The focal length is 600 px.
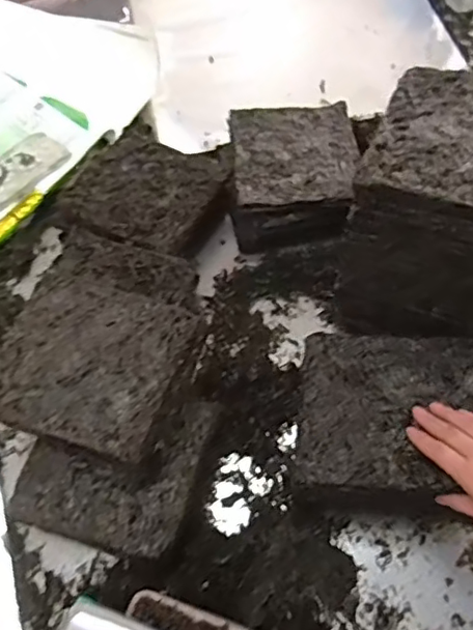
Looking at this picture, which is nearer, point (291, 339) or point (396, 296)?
point (396, 296)

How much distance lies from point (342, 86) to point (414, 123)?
48.5 centimetres

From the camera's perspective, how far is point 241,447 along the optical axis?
74.1 centimetres

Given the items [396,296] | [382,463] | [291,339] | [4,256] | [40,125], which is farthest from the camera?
[40,125]

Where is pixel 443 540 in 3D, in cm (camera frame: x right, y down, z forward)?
(23.6, 25.7, 67.5)

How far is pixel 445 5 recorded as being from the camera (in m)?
1.151

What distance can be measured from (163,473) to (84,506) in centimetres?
9.4

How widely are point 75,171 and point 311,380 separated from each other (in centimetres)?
54.6

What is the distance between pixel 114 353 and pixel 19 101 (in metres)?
0.602

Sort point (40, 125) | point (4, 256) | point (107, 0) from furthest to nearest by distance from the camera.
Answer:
point (107, 0) > point (40, 125) > point (4, 256)

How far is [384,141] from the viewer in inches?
23.72

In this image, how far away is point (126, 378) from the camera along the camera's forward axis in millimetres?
645

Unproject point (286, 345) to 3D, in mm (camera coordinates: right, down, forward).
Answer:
(68, 42, 814)

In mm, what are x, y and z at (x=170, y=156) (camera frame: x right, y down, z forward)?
(-100, -239, 913)

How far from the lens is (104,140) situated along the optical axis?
1.005 metres

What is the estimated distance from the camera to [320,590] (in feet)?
2.123

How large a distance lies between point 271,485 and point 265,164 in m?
0.461

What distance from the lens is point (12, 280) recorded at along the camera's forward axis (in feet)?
2.927

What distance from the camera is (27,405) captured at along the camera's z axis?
641mm

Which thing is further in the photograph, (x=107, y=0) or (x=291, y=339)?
(x=107, y=0)

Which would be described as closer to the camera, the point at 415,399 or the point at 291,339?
the point at 415,399

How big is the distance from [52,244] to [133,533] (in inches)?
19.05

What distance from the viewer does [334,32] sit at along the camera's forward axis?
3.618 ft
